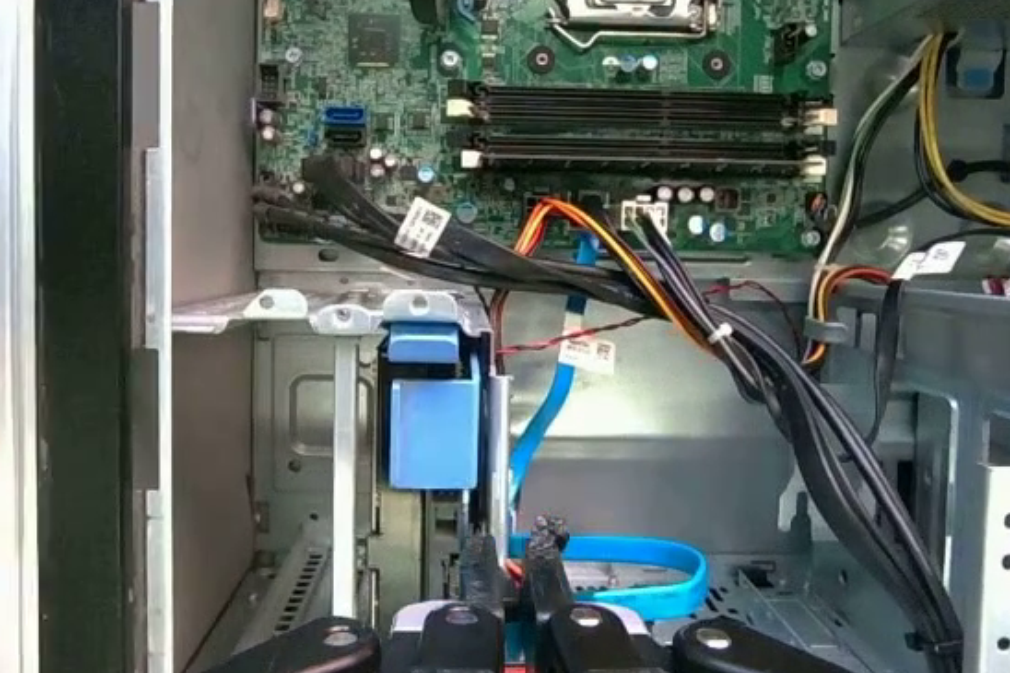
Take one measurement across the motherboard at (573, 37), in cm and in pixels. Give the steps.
Actual size ≈ 24.4 cm
Edge pixels: (258, 31), (831, 43)
Size in the image = sqrt((831 - 258)^2 + (43 - 31)^2) = 573 px
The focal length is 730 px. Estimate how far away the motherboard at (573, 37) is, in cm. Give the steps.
Depth = focal length * actual size / size in the image = 730 * 24.4 / 573 = 31.1 cm
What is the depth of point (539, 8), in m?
0.308
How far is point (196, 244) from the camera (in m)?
0.241
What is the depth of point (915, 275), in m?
0.248
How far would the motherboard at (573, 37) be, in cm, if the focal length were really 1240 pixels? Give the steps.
Depth = focal length * actual size / size in the image = 1240 * 24.4 / 573 = 52.8 cm
